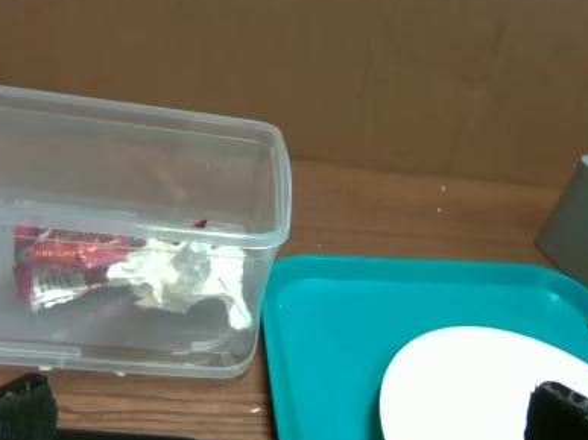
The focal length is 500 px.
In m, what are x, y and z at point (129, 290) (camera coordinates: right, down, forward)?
(-0.092, 0.040, 0.275)

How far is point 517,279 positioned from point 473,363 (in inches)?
5.69

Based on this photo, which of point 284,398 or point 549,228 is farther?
point 549,228

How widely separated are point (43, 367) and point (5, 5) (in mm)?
406

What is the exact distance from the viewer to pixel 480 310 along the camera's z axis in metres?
0.410

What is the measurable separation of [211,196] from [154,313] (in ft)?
0.544

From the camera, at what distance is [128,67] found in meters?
0.549

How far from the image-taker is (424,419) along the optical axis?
0.949 feet

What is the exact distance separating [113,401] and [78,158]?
8.52 inches

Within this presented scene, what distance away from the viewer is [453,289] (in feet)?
1.408

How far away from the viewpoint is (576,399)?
0.269ft

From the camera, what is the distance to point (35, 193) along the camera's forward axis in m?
0.422

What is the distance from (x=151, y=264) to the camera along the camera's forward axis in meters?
0.267

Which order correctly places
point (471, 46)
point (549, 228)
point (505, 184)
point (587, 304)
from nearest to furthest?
point (587, 304) → point (549, 228) → point (471, 46) → point (505, 184)

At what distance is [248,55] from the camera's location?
555 millimetres

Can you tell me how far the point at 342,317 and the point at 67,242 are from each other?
0.665ft

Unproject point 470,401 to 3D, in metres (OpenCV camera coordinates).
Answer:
(0.113, 0.116, 0.312)

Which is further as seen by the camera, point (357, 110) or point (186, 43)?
point (357, 110)

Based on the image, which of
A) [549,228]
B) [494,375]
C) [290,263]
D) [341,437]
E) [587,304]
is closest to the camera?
[341,437]

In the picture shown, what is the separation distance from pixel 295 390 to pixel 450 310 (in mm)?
164

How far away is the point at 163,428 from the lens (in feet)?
0.877

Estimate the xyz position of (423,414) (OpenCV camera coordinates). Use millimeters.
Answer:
(77, 117, 292)

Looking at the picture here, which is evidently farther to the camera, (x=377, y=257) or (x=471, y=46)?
(x=471, y=46)
